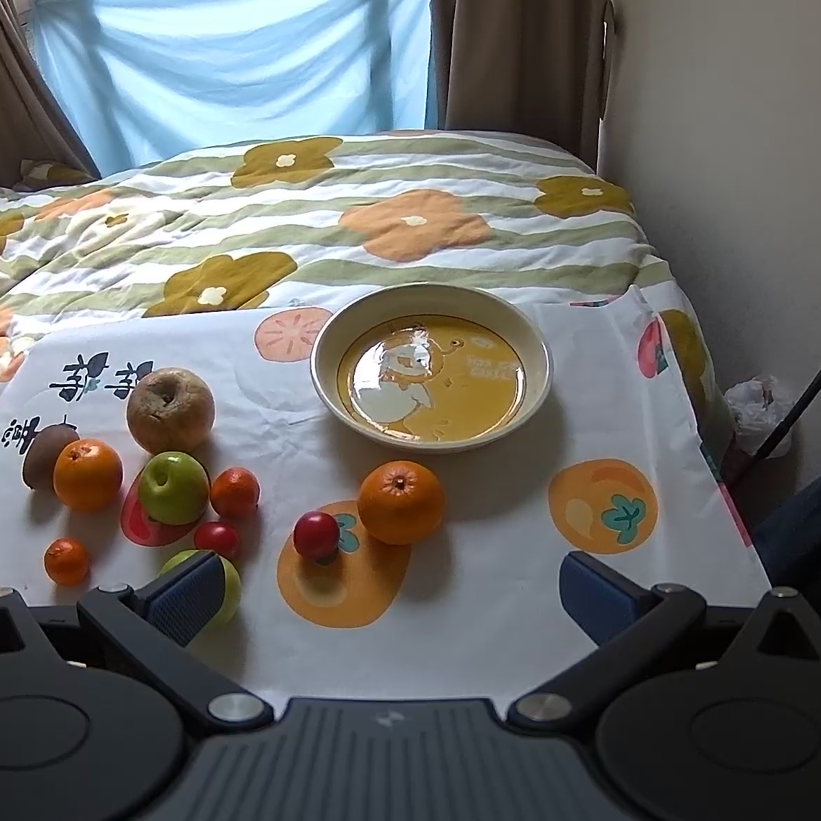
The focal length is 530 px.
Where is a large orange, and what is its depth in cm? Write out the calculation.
Position in the image: (402, 503)
Opposite edges: (357, 503), (444, 503)
Span in pixels = 444 - 357 = 87 px
Physical span ≈ 5.8 cm
Distance = focal length × physical span / span in pixels = 530 × 5.8 / 87 = 35.3 cm
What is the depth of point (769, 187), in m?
0.68
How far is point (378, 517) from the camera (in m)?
0.34
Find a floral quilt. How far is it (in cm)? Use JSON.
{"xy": [255, 204], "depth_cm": 106.3}
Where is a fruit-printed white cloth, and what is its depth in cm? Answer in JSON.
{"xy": [451, 632], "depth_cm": 31.6}
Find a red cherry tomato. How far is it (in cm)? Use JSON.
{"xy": [316, 535], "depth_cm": 34.0}
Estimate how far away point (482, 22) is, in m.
1.11
